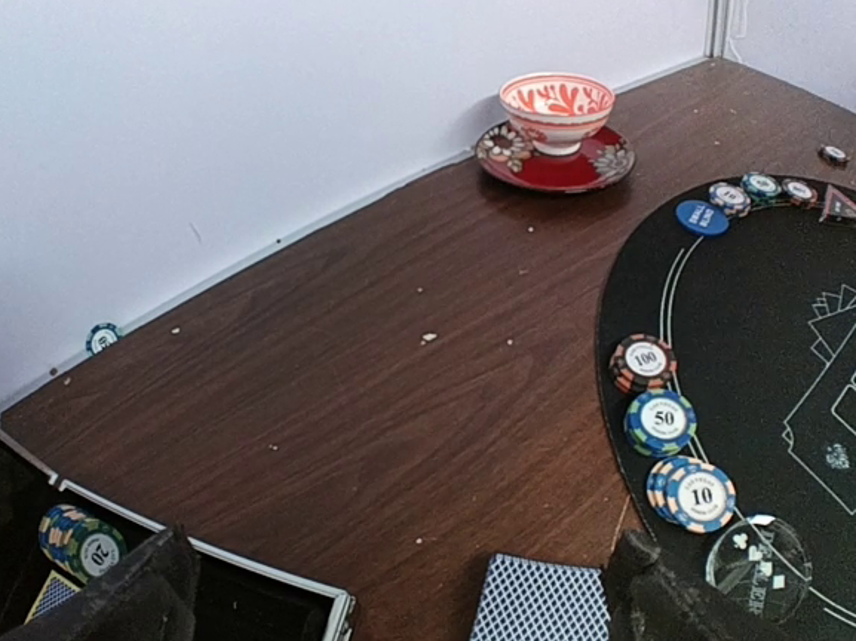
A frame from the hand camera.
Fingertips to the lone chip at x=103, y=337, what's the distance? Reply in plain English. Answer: Straight-line range from the fingertips to the lone chip at x=103, y=337: 17.0 in.
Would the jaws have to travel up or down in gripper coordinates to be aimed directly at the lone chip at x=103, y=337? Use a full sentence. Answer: For pointing at the lone chip at x=103, y=337, the required vertical shift in the tool frame is down.
